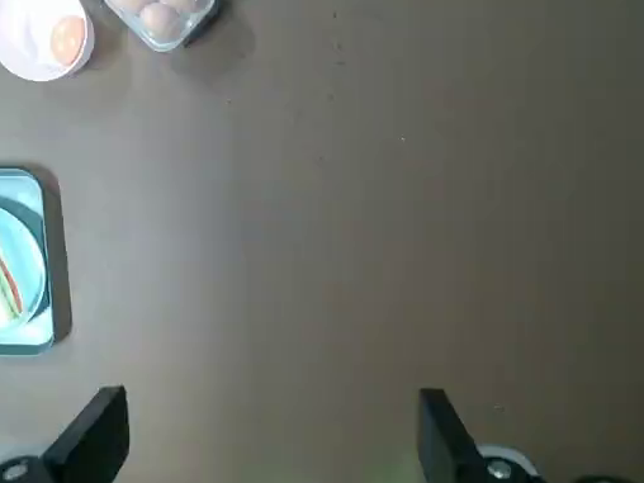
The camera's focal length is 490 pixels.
please estimate depth for the surface at (555, 287)
Use a full sentence. The camera sees the surface at (555, 287) at a depth of 0.643m.
camera to the surface at (579, 235) distance pls
Use a full sentence. Along the camera's viewing axis, the surface at (579, 235) is 0.630m out.
What's the camera depth reading for the surface at (332, 472)? Use a full sentence. From the viewpoint of this photo, the surface at (332, 472) is 0.697m away.
does the camera sit more than 0.8m from the surface at (596, 52) no
What distance separates the surface at (579, 235) from the surface at (514, 55)? Use a full sentence. In the real scene, the surface at (579, 235) and the surface at (514, 55) are separated by 0.240m, point to point.
